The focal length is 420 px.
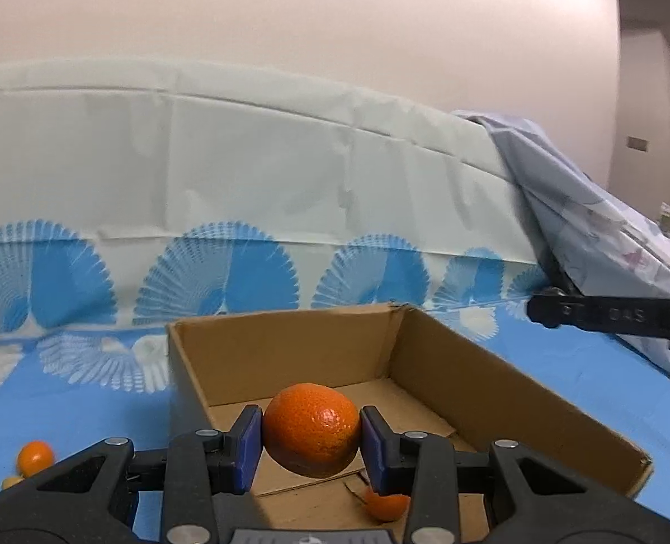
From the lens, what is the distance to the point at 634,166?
2428 millimetres

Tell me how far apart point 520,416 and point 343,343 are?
0.21 m

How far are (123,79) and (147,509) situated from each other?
0.56 metres

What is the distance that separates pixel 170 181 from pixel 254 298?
0.23 metres

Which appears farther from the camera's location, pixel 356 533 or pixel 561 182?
pixel 561 182

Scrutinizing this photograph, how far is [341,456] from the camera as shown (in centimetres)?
12.3

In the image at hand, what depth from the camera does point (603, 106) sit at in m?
1.61

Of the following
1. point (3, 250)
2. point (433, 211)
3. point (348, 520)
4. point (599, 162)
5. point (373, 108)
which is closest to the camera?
point (348, 520)

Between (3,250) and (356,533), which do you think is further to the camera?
(3,250)

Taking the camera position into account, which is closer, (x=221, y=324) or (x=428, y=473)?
(x=428, y=473)

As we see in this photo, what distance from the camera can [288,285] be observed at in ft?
2.32

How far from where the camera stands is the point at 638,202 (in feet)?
8.14

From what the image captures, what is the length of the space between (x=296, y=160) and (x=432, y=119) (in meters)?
0.36

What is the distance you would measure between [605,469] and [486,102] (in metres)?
1.12

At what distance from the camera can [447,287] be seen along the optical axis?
3.002ft

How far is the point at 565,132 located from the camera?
142.4 cm

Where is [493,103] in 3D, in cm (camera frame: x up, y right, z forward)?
(53.0, 49.0, 115.0)

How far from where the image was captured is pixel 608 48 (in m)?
1.55

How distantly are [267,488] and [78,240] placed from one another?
1.394 feet

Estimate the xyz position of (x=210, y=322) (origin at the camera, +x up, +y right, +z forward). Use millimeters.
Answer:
(-47, -119, 383)

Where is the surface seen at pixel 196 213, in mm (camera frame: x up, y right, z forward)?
(91, -207, 600)

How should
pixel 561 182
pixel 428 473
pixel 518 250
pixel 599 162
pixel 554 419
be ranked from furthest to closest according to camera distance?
1. pixel 599 162
2. pixel 518 250
3. pixel 561 182
4. pixel 554 419
5. pixel 428 473

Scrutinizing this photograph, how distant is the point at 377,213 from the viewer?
2.588 feet
